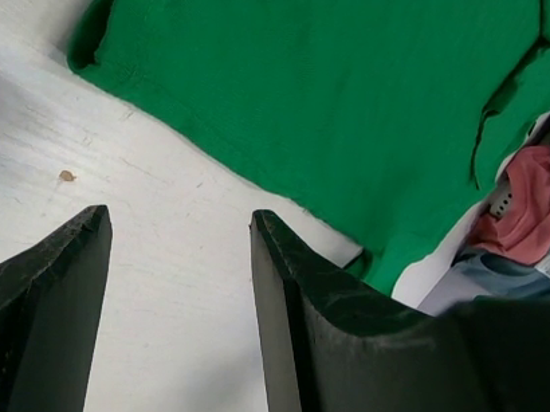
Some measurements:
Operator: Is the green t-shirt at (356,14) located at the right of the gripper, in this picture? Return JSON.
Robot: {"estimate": true}
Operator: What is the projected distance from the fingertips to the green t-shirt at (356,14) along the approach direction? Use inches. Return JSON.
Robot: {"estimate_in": 4.5}
